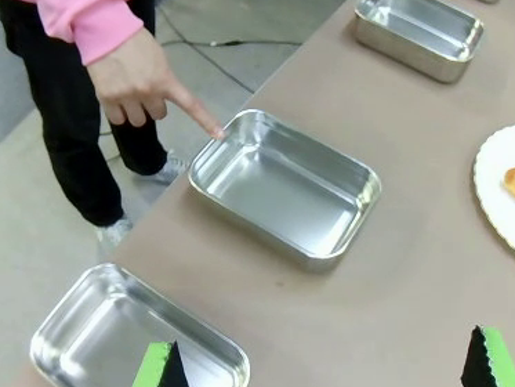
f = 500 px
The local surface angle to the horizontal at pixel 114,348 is 1°.
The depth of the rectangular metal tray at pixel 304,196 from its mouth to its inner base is 0.050 metres.
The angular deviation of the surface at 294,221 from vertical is 89°.
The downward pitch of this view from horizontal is 57°.
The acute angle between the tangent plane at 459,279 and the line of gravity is 90°.
